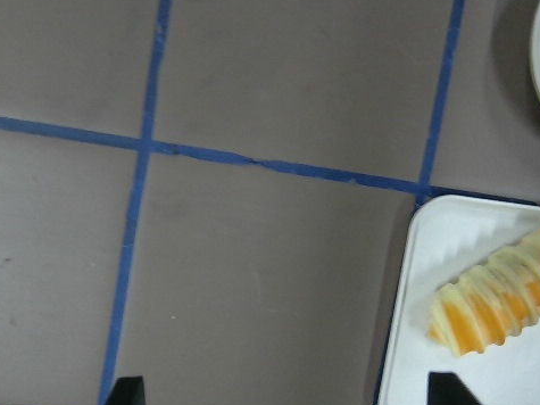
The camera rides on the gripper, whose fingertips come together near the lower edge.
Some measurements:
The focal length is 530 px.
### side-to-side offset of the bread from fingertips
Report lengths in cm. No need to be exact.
right 21

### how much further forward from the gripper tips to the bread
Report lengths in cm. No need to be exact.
26

